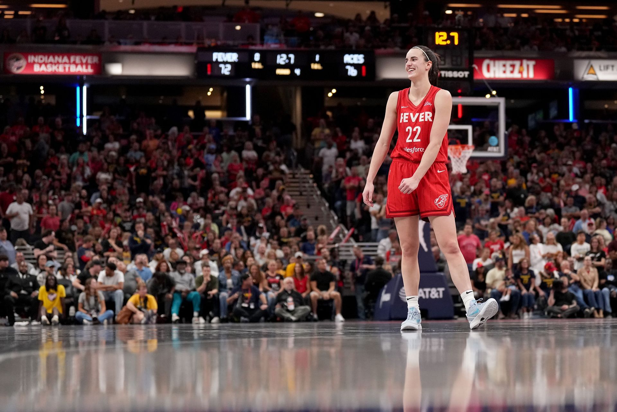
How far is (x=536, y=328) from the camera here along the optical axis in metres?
5.73

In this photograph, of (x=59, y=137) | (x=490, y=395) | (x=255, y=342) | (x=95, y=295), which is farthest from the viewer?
(x=59, y=137)

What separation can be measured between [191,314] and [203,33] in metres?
11.9

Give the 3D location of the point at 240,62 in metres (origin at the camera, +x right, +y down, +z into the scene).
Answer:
(-1.93, -4.07, 22.50)

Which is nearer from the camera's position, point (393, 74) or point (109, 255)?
point (109, 255)

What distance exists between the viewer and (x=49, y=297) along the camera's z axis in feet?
43.7

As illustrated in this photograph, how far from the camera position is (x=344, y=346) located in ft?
12.7

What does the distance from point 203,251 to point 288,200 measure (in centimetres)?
463

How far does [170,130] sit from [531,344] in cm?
2048

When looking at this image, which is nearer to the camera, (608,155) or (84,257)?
(84,257)

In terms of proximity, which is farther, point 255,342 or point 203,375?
point 255,342

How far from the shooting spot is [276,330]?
19.5ft

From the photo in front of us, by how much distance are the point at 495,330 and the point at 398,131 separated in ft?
5.22

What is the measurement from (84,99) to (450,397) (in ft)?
84.0

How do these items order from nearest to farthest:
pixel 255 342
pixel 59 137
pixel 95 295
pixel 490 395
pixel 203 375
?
pixel 490 395
pixel 203 375
pixel 255 342
pixel 95 295
pixel 59 137

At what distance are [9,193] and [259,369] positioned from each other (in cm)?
1683

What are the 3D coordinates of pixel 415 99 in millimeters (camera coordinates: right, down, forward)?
(780, -776, 5797)

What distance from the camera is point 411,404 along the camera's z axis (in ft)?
7.03

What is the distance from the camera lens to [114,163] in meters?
20.6

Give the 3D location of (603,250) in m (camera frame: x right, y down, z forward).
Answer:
(5.57, 0.85, 14.98)

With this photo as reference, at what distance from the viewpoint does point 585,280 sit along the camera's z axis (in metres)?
14.2

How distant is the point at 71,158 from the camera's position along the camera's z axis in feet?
67.7

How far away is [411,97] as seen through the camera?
5836mm
